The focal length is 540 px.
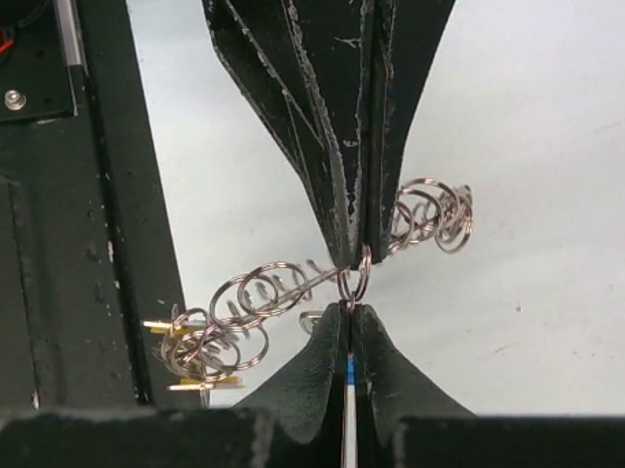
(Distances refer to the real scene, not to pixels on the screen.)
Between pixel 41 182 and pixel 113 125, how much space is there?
67mm

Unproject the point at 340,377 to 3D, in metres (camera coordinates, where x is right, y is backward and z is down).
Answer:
(0.005, -0.092, 0.025)

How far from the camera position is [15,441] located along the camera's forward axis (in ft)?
0.112

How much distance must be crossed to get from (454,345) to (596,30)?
335 millimetres

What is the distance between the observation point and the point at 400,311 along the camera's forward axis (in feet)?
1.324

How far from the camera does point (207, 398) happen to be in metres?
0.375

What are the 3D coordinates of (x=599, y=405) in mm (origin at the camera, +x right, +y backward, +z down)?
(225, -396, 135)

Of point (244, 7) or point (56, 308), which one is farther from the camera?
point (56, 308)

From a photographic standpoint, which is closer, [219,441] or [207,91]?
[219,441]

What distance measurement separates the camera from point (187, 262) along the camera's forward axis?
40.2 cm

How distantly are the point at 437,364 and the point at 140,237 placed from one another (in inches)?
9.47

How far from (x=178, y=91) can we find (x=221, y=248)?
0.132 metres

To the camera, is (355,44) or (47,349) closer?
(355,44)

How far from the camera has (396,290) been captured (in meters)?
0.407

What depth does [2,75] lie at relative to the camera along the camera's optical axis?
415 mm

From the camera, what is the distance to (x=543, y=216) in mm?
435

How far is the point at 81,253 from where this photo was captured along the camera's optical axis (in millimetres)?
391
